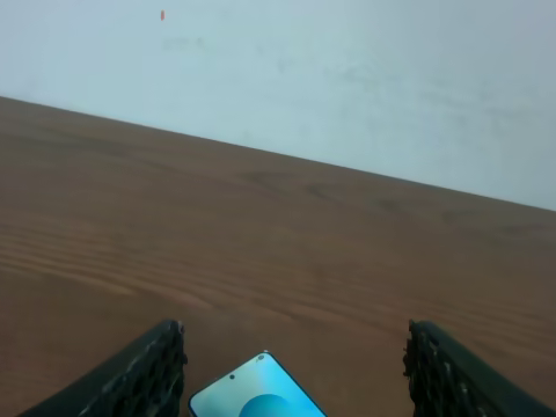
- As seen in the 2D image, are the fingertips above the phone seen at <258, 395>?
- yes
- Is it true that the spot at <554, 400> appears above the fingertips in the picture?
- no
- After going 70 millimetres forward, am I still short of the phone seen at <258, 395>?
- yes
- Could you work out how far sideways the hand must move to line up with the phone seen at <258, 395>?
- 22 millimetres left
